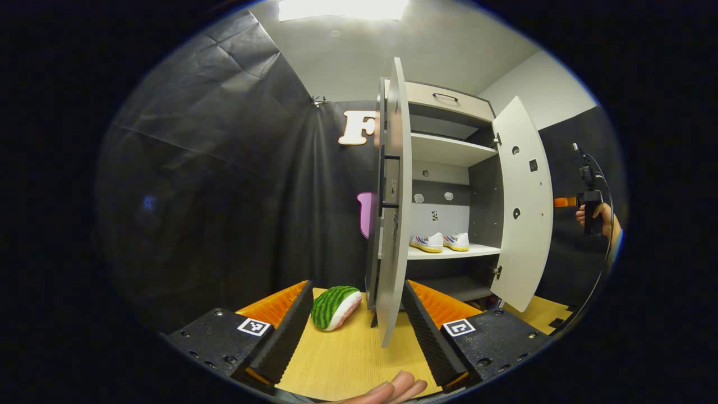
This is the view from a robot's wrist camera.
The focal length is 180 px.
(1) how much behind pixel (248, 313) is pixel (236, 284)
Report lengths in millimeters.
Solution: 337
(2) Could you estimate how far pixel (467, 162) is from the camera, in millimeters?
Solution: 734
(3) Need the farther of pixel (266, 105) and pixel (303, 161) from the camera.
Solution: pixel (303, 161)
(4) From the camera's point of view, is pixel (324, 200) more than 1600 mm away? Return a boolean.
Solution: False
(5) How far back from the lens is pixel (320, 166), in millimeters?
Solution: 970
